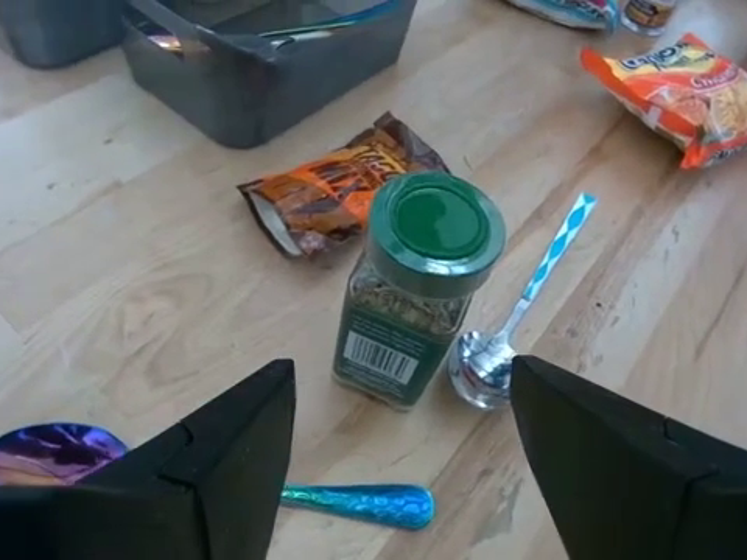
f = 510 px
Q1. Suppose the robot wants the blue-handled spoon at <517, 319> dead centre in its view. Should it rotate the camera left or right?
A1. Right

Q2. If you slide a card upward over the picture from the bottom, which of the orange snack wrapper at <333, 187> or the blue-handled spoon at <517, 319> disappears later?
A2. The orange snack wrapper

Q3. To slide the blue-handled spoon at <517, 319> horizontally in the image until it touches the orange snack wrapper at <333, 187>, which way does the blue-handled spoon at <517, 319> move, left or right?
A3. Left

Q4. Rotate this image 180 degrees: would the orange snack wrapper at <333, 187> then appear higher than the blue-handled spoon at <517, 319>?
A4. No

